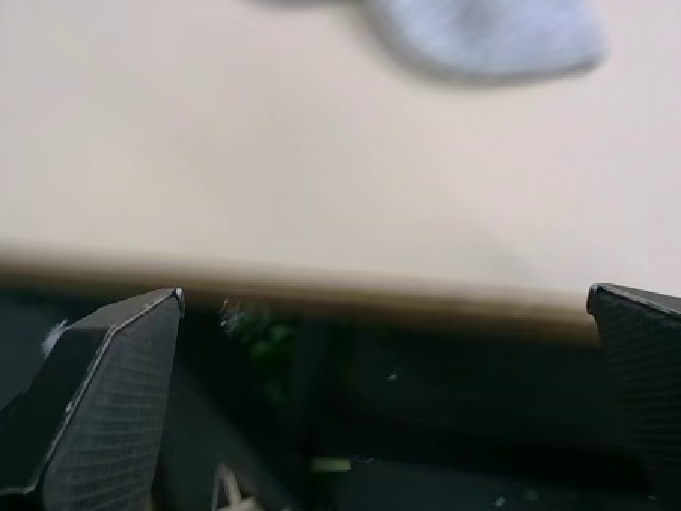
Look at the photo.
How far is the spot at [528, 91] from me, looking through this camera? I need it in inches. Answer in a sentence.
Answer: The spot at [528, 91] lies at roughly 7.6 inches from the camera.
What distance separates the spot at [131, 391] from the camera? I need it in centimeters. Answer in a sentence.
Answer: The camera is separated from the spot at [131, 391] by 7.6 centimeters.
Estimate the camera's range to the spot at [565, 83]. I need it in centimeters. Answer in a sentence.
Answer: From the viewpoint of this photo, the spot at [565, 83] is 19.3 centimeters away.
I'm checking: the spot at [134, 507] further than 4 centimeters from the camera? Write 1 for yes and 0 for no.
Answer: 1
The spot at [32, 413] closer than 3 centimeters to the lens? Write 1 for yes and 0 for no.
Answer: 0
